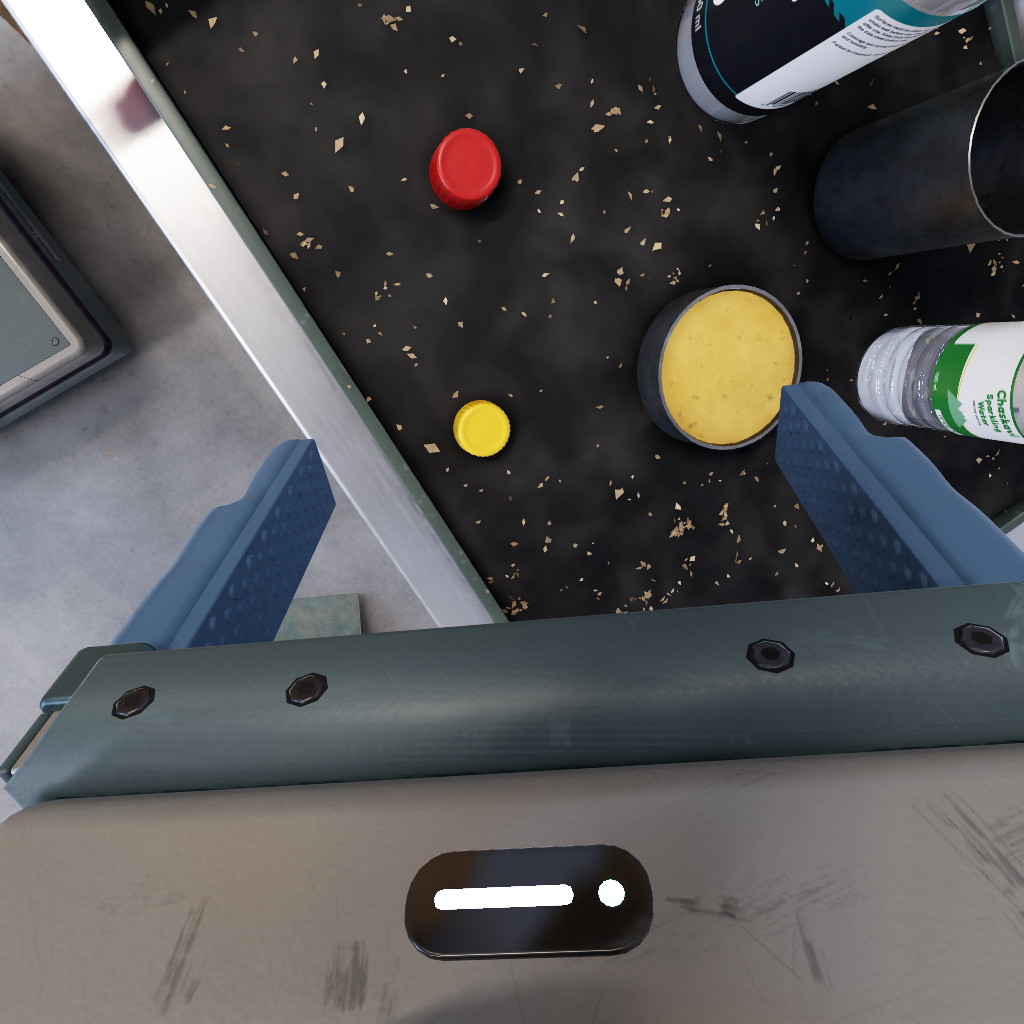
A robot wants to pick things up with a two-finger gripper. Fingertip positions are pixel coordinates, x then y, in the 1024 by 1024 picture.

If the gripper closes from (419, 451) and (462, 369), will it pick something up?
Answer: No

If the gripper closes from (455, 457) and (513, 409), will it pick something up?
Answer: Yes

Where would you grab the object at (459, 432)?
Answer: [[456, 466], [501, 387]]

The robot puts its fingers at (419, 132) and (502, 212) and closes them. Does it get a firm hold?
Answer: Yes

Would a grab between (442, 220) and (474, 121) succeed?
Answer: Yes

